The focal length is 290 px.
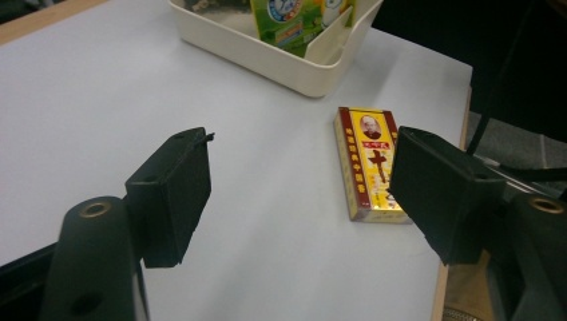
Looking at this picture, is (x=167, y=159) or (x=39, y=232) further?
(x=39, y=232)

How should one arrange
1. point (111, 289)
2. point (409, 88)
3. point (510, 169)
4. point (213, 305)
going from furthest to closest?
point (510, 169) > point (409, 88) > point (213, 305) > point (111, 289)

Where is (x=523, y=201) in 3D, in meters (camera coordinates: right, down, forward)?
(0.057, 0.010, 0.068)

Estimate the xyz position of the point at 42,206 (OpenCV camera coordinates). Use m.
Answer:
(-0.185, 0.035, 0.221)

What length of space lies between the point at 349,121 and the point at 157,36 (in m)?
0.275

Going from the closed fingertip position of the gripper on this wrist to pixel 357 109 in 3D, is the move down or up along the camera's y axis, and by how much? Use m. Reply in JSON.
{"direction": "up", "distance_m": 0.050}

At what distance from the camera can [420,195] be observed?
91mm

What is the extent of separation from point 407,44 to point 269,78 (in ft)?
0.831

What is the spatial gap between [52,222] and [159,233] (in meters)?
0.198

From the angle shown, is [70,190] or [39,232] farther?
[70,190]

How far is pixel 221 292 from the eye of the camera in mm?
202

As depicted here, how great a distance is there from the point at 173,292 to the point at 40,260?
15.1cm

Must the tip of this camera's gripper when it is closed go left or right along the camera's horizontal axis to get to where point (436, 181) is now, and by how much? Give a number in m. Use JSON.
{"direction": "right", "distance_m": 0.040}

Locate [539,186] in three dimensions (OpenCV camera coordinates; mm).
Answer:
(1152, 116, 1296)

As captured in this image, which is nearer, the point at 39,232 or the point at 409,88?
the point at 39,232

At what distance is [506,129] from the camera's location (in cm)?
151.7

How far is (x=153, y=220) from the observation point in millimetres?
75

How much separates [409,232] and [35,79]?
401 mm

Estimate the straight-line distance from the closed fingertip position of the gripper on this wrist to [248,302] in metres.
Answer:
0.141

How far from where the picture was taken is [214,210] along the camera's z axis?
0.784 ft

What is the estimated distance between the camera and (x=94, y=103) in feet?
0.958

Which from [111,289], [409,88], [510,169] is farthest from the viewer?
[510,169]

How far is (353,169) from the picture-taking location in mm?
256

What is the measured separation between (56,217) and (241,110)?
0.187m

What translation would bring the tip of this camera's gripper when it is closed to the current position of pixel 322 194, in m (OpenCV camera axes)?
(0.031, 0.035, 0.156)

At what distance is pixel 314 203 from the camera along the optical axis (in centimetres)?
25.6

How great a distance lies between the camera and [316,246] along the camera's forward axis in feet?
0.762
